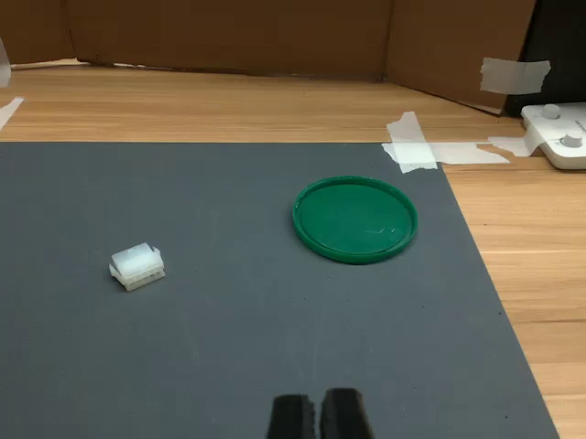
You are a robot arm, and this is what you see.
The white terminal at pixel 138,266 is roughly 2.9 cm across.
A string stretched from the white terminal at pixel 138,266 to the green lid at pixel 356,218 would measure 15.1 cm.
Looking at the green lid at pixel 356,218 and the white terminal at pixel 138,266, what sits nearer the lens is the white terminal.
